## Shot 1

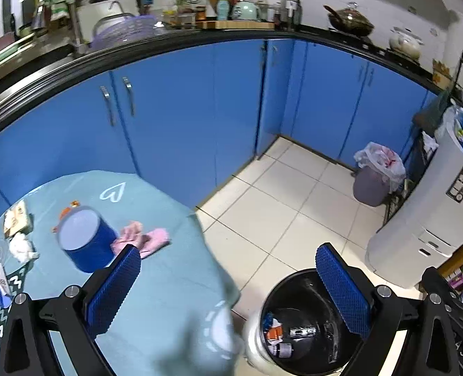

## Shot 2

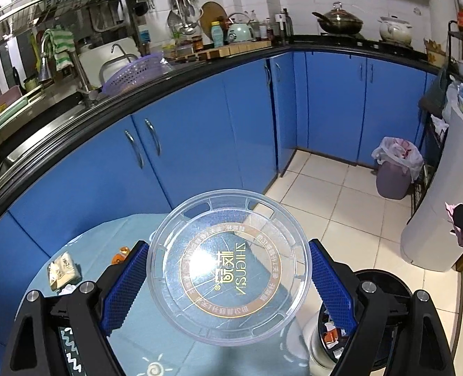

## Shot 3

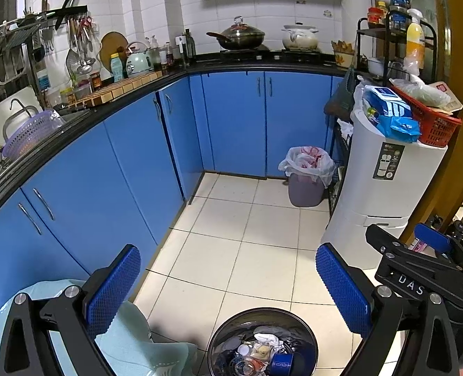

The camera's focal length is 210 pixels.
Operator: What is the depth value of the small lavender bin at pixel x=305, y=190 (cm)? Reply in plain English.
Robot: Depth: 117.6 centimetres.
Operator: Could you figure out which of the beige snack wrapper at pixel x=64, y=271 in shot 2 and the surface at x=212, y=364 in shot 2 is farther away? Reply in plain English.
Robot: That's the beige snack wrapper at pixel x=64, y=271 in shot 2.
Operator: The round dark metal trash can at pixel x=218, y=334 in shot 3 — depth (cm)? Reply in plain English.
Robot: That's 36.8 centimetres.
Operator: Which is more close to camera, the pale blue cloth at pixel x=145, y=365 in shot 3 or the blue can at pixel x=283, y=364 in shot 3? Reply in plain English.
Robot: The pale blue cloth is nearer the lens.
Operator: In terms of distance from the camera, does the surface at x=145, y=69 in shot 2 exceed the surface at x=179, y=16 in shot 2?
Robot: no
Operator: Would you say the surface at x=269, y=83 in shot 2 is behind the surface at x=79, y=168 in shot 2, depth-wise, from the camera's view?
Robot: yes
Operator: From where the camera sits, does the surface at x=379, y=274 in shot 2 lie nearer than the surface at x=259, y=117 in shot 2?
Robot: yes
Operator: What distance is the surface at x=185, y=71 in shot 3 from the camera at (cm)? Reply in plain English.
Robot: About 111.1 centimetres from the camera.
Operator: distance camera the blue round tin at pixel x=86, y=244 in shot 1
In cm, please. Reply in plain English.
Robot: 19.8 centimetres.
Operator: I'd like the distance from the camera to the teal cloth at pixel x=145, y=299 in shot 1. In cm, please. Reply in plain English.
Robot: Roughly 20.6 centimetres from the viewpoint.
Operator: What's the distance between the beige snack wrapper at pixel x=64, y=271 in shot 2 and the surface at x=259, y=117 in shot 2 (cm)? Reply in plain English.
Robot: Estimated: 94.2 centimetres.
